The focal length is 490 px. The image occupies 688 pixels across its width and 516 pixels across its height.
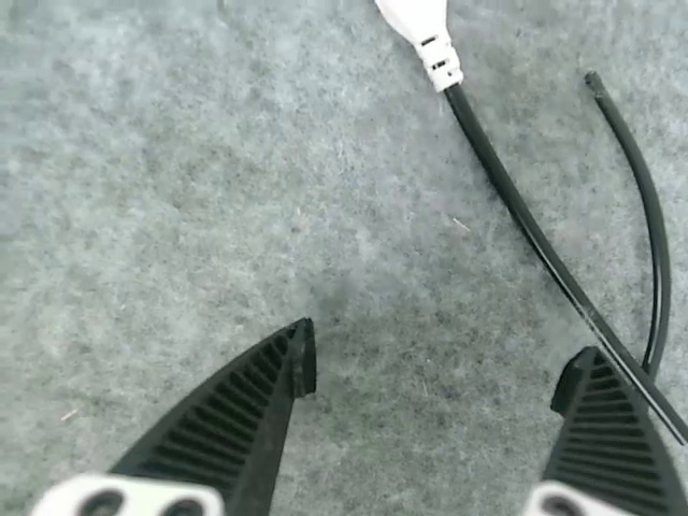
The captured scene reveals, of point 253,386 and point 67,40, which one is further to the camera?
point 67,40

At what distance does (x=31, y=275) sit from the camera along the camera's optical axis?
0.416 ft

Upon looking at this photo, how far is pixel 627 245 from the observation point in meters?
0.164

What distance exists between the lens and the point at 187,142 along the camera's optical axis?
13.5 cm

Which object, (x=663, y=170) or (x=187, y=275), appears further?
(x=663, y=170)

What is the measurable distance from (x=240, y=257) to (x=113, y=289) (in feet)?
0.112

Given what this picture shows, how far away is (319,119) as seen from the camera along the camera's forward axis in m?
0.143

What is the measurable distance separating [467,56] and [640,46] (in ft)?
0.212

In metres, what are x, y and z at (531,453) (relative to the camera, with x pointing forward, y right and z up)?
(0.156, 0.061, -0.064)

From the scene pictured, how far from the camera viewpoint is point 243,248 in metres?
0.138

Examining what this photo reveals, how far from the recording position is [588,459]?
85 millimetres

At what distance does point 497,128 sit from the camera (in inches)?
6.09

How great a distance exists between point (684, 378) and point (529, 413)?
61 millimetres

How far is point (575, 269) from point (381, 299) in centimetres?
6.7

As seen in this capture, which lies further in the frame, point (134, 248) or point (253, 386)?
point (134, 248)

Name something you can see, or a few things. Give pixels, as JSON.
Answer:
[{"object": "black cable", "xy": [538, 247]}]

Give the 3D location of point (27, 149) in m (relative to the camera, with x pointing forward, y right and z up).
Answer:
(0.127, -0.081, 0.027)

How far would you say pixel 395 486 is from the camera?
14.6 centimetres
